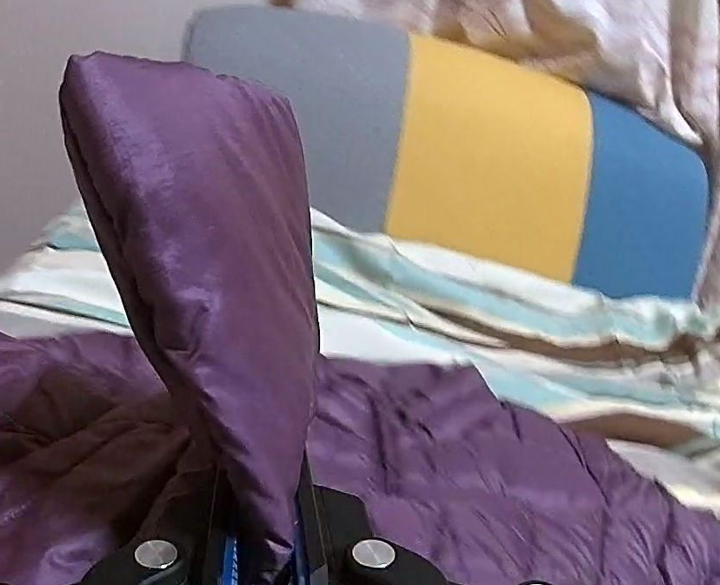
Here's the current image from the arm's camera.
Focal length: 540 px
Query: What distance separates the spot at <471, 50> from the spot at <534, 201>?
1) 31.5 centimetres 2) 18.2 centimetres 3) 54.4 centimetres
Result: 1
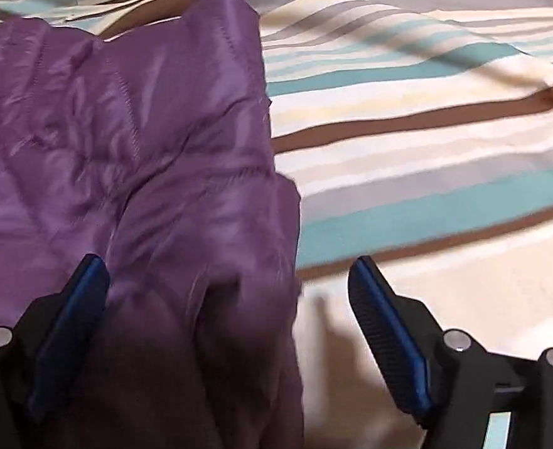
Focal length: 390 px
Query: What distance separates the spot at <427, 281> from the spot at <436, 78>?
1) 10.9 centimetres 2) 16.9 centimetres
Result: 2
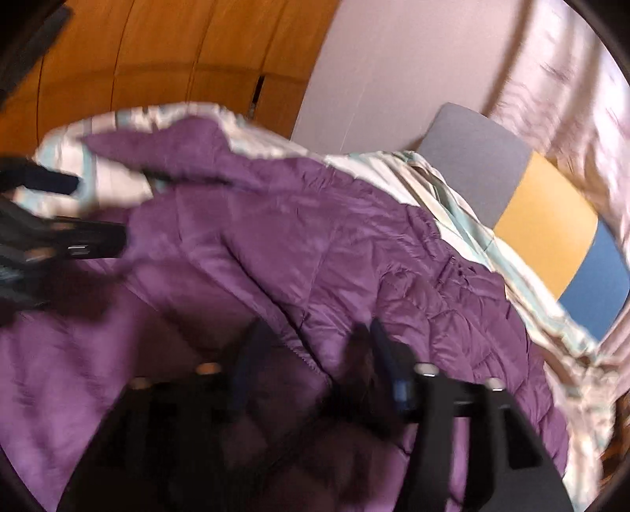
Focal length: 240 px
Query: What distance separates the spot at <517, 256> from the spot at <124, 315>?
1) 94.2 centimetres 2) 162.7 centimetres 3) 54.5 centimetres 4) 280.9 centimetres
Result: 1
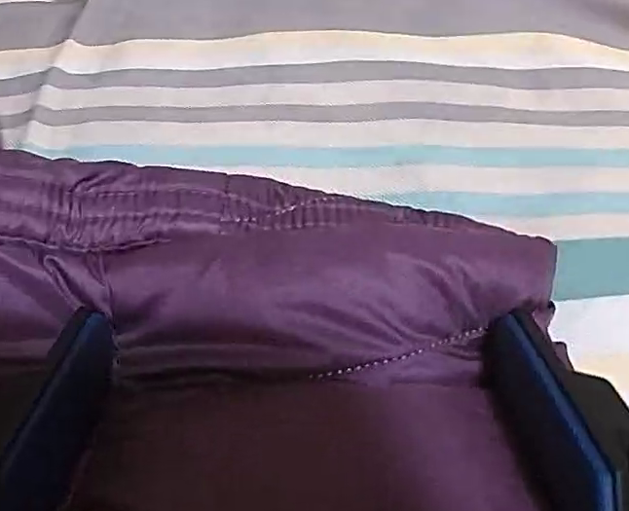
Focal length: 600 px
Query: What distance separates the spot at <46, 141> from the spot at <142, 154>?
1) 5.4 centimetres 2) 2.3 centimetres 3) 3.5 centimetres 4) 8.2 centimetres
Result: 3
